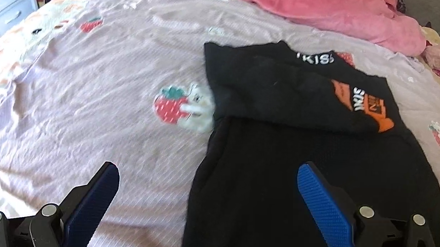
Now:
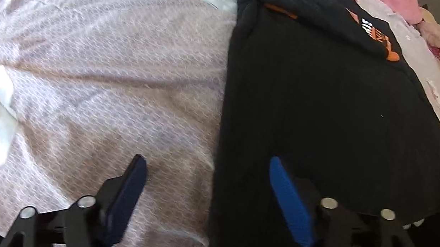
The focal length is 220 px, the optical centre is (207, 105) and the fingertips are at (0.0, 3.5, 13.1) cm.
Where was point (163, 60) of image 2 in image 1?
[139, 204]
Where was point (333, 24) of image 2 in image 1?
[315, 116]
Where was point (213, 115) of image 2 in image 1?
out of view
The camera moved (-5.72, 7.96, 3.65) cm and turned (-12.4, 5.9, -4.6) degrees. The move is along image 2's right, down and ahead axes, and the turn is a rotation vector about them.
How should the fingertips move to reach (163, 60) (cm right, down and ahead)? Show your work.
Match in image 1: (139, 204)
Lens distortion: too large to triangulate
Depth ≈ 15.8 cm
Right of the camera = (x - centre x) * depth / focal length = (163 - 207) * 15.8 / 220 = -3.2 cm
Down from the camera = (y - centre y) * depth / focal length = (60 - 105) * 15.8 / 220 = -3.2 cm
From the fingertips = (right, down, depth) - fingertips = (-3.2, -3.2, 15.8) - (0.0, 3.5, 13.1) = (-3.2, -6.7, 2.7) cm
Between the fingers? no
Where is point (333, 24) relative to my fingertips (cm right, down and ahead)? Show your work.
Match in image 1: (315, 116)
Lens distortion: too large to triangulate
Depth ≈ 25.9 cm
Right of the camera ≈ 17.9 cm
Down from the camera ≈ -11.5 cm
From the fingertips = (right, down, depth) - fingertips = (17.9, -11.5, 25.9) - (0.0, 3.5, 13.1) = (17.9, -15.0, 12.8) cm
Between the fingers? no
